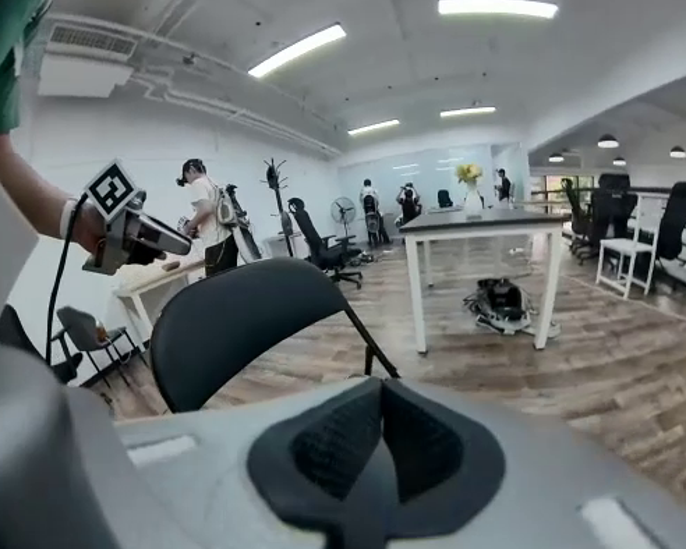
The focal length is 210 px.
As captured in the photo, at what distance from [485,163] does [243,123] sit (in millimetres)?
5632

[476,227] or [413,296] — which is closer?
[476,227]

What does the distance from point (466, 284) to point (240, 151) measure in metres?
4.223

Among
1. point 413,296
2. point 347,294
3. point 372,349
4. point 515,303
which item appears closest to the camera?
point 372,349

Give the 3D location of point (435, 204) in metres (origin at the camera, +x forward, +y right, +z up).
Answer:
(5.241, 2.522, 1.986)

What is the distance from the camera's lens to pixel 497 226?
768mm

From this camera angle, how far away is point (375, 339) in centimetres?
145.6

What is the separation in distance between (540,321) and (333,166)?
6.596m

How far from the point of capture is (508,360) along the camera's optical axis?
2.863ft

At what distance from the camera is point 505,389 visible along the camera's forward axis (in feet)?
2.365

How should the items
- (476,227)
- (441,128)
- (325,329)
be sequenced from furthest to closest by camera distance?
1. (441,128)
2. (325,329)
3. (476,227)

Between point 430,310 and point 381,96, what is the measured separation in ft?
17.261

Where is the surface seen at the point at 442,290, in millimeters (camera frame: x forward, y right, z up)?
(1954, 1004, -166)

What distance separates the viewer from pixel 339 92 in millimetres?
3944

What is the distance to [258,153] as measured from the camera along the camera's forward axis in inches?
148.35

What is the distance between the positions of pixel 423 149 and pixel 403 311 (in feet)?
16.849

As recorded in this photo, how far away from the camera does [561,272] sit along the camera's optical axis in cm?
155.3

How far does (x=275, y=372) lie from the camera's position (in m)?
1.329

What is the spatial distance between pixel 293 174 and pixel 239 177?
4.982 feet

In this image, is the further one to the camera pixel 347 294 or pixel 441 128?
pixel 441 128

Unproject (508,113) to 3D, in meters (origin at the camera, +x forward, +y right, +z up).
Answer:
(3.497, 4.029, 4.247)

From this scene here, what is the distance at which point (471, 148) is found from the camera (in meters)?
4.350

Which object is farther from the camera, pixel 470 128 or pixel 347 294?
pixel 470 128
